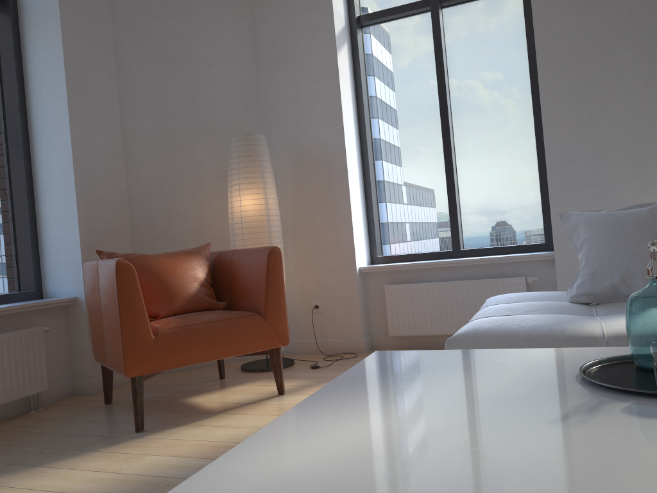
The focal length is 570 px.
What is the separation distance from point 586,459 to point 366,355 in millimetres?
3166

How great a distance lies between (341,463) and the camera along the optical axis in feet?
2.68

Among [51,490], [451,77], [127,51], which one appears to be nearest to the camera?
[51,490]

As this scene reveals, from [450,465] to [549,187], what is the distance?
3.07 meters

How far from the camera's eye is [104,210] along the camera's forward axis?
144 inches

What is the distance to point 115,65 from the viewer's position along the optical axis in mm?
3868

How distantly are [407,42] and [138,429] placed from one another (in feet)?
10.7

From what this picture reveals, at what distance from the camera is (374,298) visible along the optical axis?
4.13 meters

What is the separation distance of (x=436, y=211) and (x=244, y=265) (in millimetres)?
1724

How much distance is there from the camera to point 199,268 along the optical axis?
3.18 meters

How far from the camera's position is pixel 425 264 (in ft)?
12.8

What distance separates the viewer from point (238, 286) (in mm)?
3162

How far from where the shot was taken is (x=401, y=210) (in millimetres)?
4353

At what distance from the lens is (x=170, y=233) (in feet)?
13.0

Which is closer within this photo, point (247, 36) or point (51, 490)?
point (51, 490)

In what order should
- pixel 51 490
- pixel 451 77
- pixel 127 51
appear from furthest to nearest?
pixel 451 77 > pixel 127 51 > pixel 51 490

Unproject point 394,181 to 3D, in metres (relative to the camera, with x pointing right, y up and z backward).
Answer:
(0.51, 0.50, -4.37)

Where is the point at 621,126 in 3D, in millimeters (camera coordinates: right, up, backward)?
(1733, 708, -3367)

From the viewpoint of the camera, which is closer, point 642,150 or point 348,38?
point 642,150

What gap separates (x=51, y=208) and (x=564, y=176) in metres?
3.18

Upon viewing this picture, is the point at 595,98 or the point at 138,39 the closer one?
the point at 595,98

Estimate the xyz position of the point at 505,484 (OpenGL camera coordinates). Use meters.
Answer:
(0.22, -0.29, -0.70)

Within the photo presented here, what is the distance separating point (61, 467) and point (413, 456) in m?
1.89
